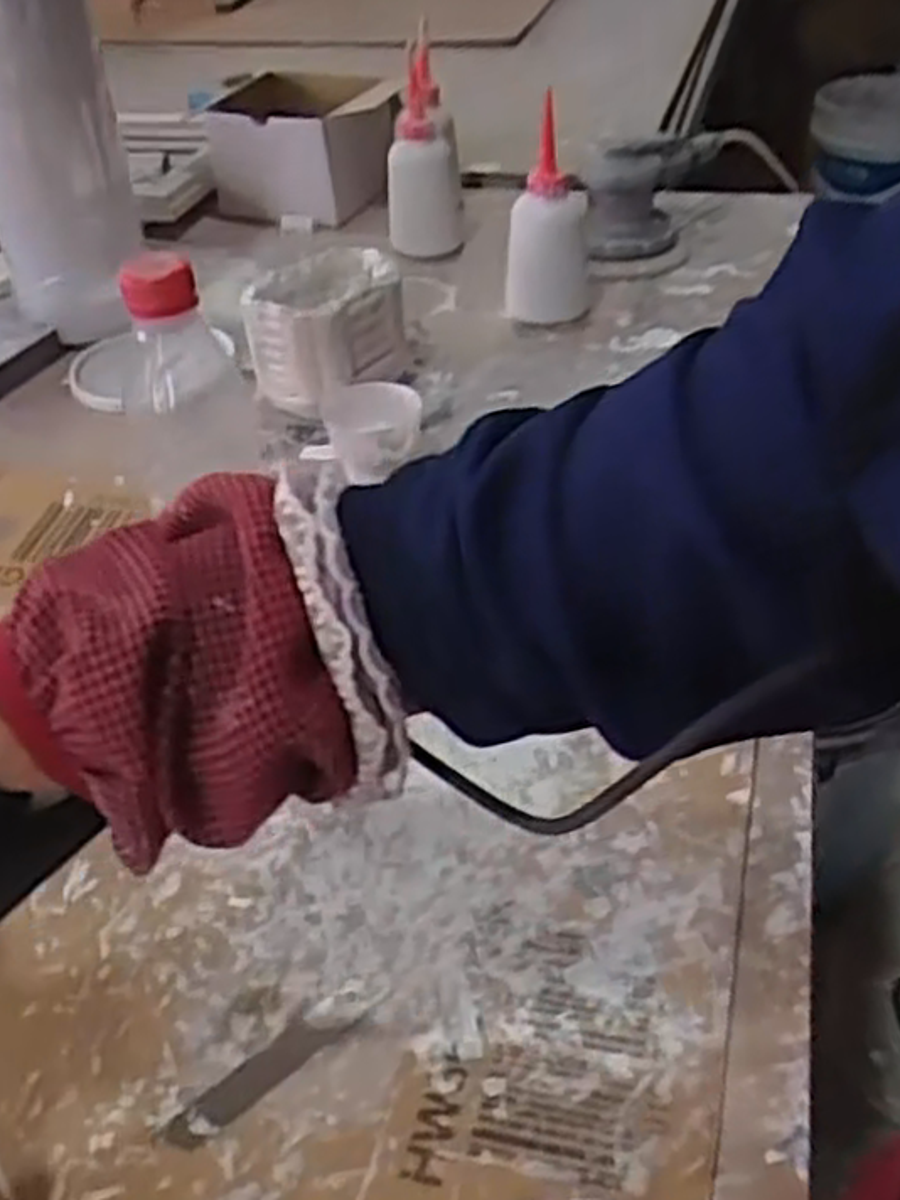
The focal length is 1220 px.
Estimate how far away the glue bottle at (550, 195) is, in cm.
96.7
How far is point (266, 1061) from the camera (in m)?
0.476
